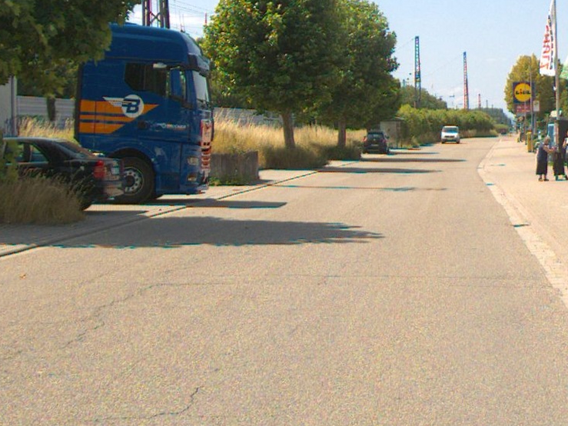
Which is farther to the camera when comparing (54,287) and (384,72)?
(384,72)

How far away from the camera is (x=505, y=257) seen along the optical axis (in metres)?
15.8

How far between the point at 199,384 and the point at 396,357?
1535 mm

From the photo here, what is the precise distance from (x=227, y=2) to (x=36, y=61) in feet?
104

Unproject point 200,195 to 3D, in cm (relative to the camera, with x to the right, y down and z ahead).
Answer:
(-202, -41, 3108)

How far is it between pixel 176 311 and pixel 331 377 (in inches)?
128

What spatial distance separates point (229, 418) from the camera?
7016 mm

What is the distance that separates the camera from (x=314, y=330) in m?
10.1

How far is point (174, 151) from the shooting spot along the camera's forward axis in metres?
27.8

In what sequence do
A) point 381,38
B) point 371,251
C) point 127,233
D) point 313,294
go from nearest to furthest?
1. point 313,294
2. point 371,251
3. point 127,233
4. point 381,38

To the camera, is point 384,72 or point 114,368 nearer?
point 114,368

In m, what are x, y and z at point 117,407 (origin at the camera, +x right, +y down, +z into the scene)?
(-0.94, 1.05, 7.39)

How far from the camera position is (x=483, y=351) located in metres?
8.91

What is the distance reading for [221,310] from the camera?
441 inches

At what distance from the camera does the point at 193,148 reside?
27.8 meters

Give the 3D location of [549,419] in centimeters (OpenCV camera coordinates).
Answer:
(143, 107, 666)

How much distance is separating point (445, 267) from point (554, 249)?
9.03ft

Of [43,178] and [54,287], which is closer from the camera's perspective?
[54,287]

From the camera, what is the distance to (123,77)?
27.9 metres

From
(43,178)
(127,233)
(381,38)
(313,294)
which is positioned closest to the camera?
(313,294)

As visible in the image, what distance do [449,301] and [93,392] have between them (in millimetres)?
4603

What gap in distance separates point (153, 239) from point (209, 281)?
5626 mm

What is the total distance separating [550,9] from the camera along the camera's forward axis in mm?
57701
